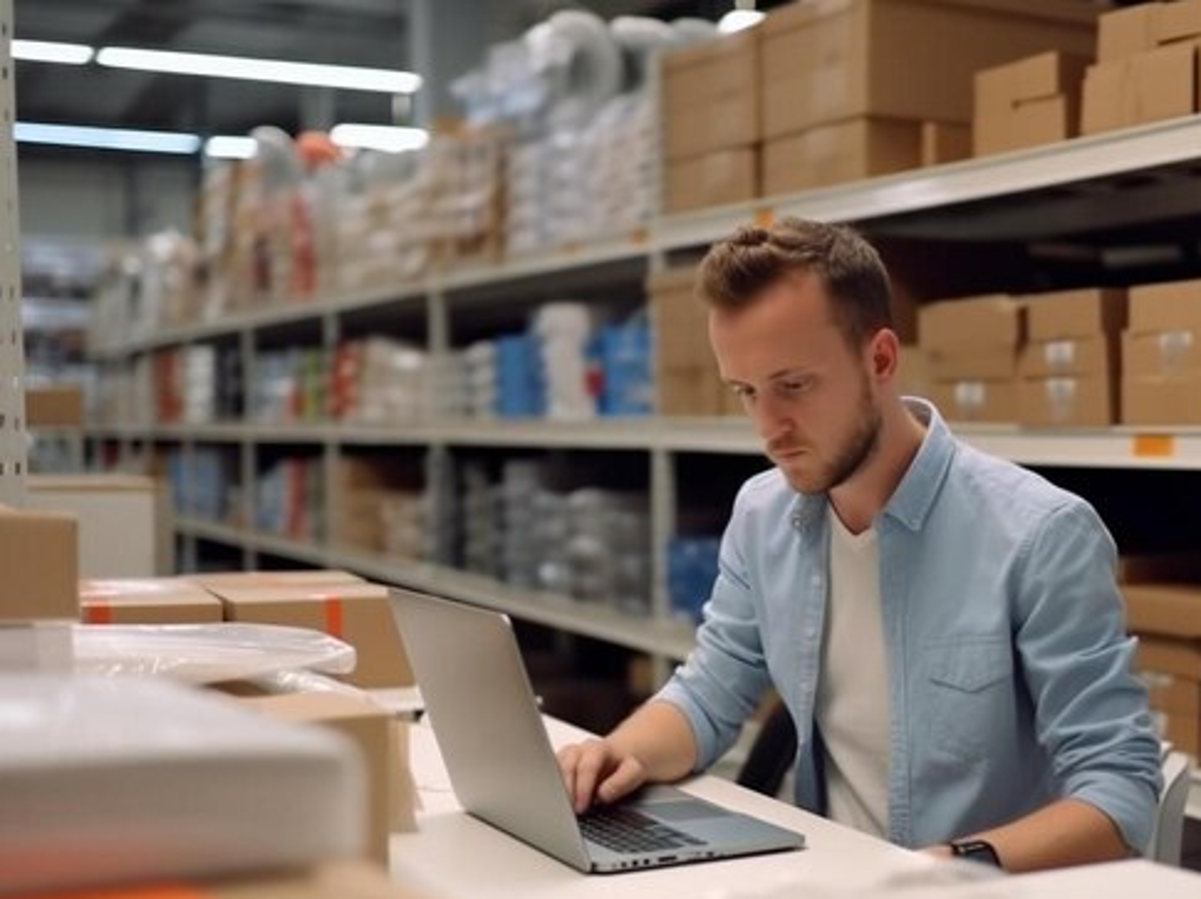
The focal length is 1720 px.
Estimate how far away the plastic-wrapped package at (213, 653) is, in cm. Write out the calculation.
Endpoints: (73, 653), (355, 653)
Actual size ≈ 29.2 cm
Apparent size = 355 − 73 = 282 px
Depth = focal length × actual size ÷ apparent size = 1720 × 29.2 ÷ 282 = 178.1 cm
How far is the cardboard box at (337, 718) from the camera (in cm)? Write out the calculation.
Endpoints: (242, 695), (384, 866)
Actual size ≈ 18.0 cm
Apparent size = √((384 − 242)² + (866 − 695)²) = 222 px
Depth = focal length × actual size ÷ apparent size = 1720 × 18.0 ÷ 222 = 139.5 cm
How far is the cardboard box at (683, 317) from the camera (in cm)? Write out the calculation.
Endpoints: (671, 267), (685, 368)
Actual size ≈ 22.9 cm
Apparent size = √((685 − 671)² + (368 − 267)²) = 102 px
Depth = focal length × actual size ÷ apparent size = 1720 × 22.9 ÷ 102 = 386.2 cm
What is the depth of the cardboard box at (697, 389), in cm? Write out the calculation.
Endpoints: (655, 401), (736, 397)
Actual size ≈ 18.1 cm
Apparent size = √((736 − 655)² + (401 − 397)²) = 81 px
Depth = focal length × actual size ÷ apparent size = 1720 × 18.1 ÷ 81 = 384.3 cm
